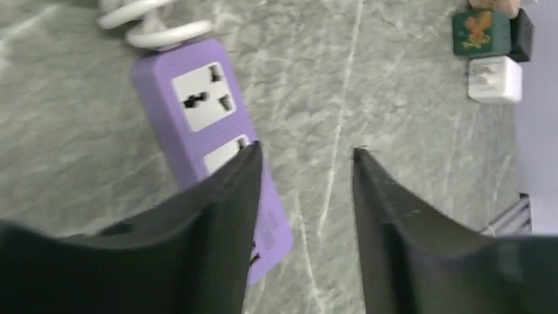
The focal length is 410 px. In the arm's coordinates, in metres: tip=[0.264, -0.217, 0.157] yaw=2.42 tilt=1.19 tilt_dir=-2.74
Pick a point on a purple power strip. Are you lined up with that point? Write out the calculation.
Purple power strip: at (188, 88)
Going straight down, the gripper lands at: (136, 151)
Offset right in the picture ≈ 0.014 m
Offset up in the picture ≈ 0.037 m
Picture right, in the arm's axes = (cos(yaw), sin(yaw)) = (cos(2.42), sin(2.42)) = (-0.751, 0.661)
Picture up, in the arm's axes = (-sin(yaw), cos(yaw)) = (-0.661, -0.751)
Move = offset right · picture right + offset up · picture up = 0.014 · (-0.751, 0.661) + 0.037 · (-0.661, -0.751) = (-0.035, -0.019) m
Goal = tip + move = (0.264, -0.217) + (-0.035, -0.019) = (0.229, -0.236) m
Length of the move = √((-0.035)² + (-0.019)²) = 0.040 m
Lined up (within 0.02 m)? 0.040 ≥ 0.02, so no
